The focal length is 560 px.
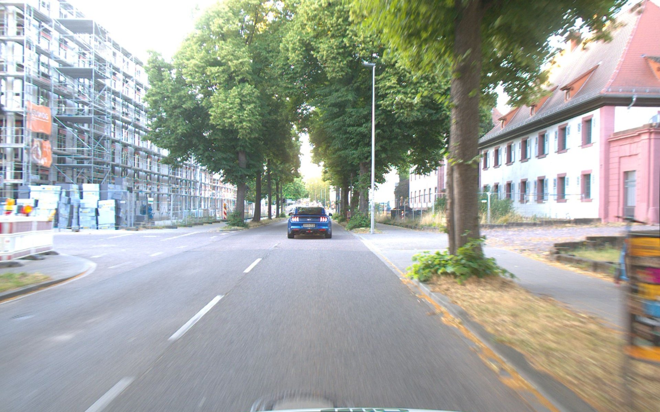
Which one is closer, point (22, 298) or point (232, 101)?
point (22, 298)

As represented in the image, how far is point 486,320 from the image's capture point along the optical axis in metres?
6.79

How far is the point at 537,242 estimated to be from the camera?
18581 millimetres

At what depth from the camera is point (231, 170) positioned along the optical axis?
126 feet

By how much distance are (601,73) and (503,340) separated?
104 ft

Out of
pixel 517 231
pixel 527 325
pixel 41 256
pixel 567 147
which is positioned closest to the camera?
pixel 527 325

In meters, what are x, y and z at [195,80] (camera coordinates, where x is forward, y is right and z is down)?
(32.67, -8.24, -6.86)

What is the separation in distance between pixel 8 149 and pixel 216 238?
1982cm

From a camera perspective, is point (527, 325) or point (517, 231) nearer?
point (527, 325)

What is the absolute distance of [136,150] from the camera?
179 ft

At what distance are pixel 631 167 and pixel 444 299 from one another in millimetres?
23547

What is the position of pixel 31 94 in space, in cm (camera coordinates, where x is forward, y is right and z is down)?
(3287, -1801, -613)

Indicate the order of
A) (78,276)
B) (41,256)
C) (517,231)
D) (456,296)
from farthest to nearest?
1. (517,231)
2. (41,256)
3. (78,276)
4. (456,296)

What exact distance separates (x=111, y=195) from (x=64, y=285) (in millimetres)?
26638

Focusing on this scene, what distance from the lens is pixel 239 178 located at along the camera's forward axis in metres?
38.6

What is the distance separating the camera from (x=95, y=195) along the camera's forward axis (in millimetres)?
34787

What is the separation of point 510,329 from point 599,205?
26.9 meters

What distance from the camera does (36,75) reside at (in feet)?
120

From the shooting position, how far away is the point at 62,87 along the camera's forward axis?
3983cm

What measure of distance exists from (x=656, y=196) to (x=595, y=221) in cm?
434

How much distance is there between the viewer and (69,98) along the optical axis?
39958mm

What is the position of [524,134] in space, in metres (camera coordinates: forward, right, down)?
(41.21, 14.06, -4.83)

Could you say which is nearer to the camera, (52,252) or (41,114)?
(52,252)
